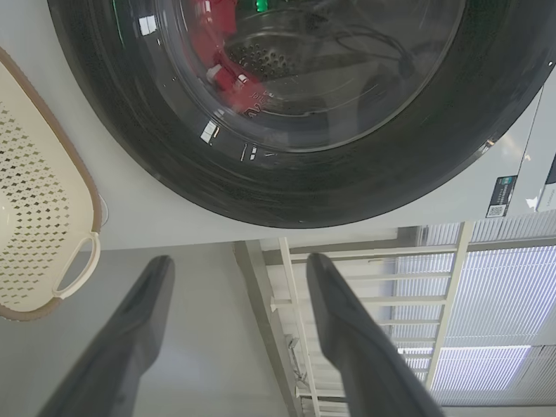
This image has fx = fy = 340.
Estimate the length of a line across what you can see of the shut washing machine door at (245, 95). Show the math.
Physical size ≈ 46.2 cm
Edge pixels: (86, 95), (534, 95)
Apparent size = 534 − 86 = 448 px
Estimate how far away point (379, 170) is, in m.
0.402
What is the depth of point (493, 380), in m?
2.454
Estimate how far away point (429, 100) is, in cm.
35.8
